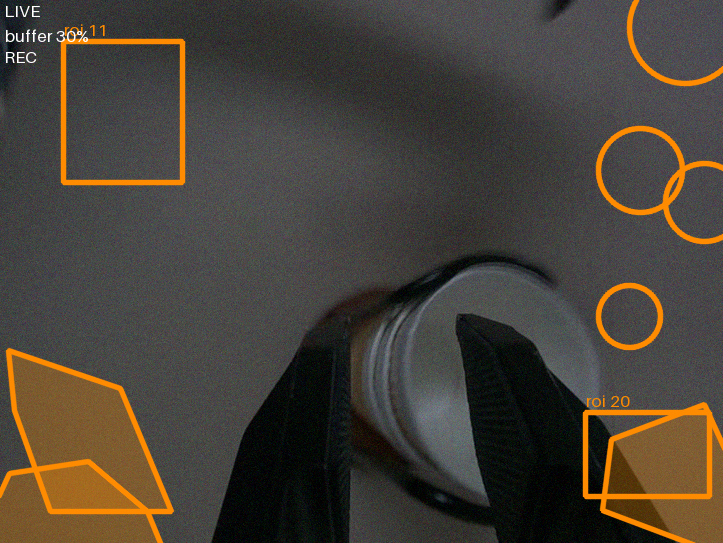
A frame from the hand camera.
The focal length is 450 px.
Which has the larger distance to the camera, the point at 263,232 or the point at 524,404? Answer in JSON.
{"estimate": "point at 263,232"}
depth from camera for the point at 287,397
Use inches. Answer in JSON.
{"estimate_in": 2.7}
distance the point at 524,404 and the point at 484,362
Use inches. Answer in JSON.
{"estimate_in": 0.6}
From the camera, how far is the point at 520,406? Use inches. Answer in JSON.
{"estimate_in": 2.6}
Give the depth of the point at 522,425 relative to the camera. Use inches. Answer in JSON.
{"estimate_in": 2.5}
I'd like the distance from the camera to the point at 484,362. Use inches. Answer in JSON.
{"estimate_in": 3.2}
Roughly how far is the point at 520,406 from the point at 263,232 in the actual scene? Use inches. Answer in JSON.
{"estimate_in": 8.6}
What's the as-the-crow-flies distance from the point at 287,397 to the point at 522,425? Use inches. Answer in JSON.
{"estimate_in": 1.4}
